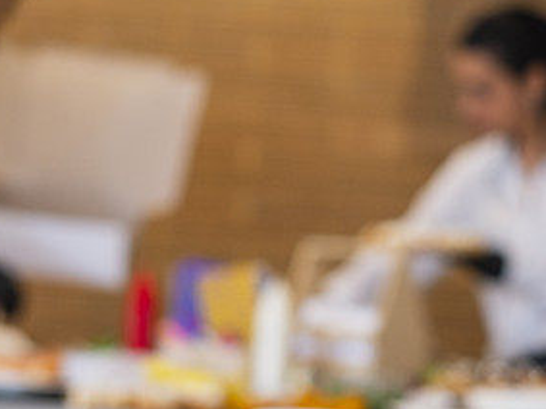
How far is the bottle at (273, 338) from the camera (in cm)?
291.2
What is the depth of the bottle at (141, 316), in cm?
317.4
